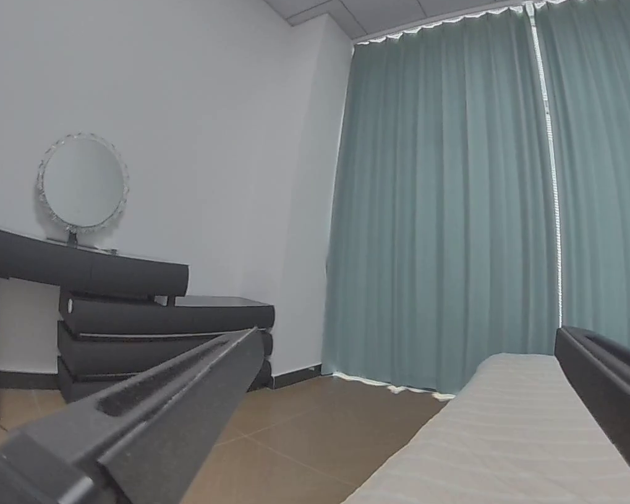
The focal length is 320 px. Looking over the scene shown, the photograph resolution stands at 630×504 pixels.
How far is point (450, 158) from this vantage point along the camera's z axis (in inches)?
78.42

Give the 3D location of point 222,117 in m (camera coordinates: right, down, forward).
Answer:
(-0.683, -0.894, 2.144)

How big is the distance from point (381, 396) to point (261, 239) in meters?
1.325

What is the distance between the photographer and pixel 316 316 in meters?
2.503

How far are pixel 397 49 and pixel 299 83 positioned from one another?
0.923m

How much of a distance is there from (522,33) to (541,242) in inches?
61.46

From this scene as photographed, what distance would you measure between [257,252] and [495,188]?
1685 mm

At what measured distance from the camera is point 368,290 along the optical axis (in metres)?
2.355

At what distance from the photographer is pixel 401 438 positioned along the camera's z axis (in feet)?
4.813

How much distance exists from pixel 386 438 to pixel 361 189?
1.704 m

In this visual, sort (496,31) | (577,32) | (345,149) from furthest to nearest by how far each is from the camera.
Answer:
(345,149) > (496,31) > (577,32)

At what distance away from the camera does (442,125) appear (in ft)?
6.682

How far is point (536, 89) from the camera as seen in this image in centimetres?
156.7

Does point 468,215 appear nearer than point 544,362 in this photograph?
No

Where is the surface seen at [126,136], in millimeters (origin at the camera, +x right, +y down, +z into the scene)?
(-1086, -578, 1670)

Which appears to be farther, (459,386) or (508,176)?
(459,386)

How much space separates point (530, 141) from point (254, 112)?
2.012 meters

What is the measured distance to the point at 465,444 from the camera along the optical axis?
25.75 inches

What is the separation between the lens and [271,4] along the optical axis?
7.411ft

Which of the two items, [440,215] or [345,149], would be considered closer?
[440,215]

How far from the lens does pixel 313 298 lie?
246.5 centimetres

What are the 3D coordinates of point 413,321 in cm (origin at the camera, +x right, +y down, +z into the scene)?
(64.2, 48.4, 211.5)

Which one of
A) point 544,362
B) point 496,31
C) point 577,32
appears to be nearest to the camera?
point 544,362
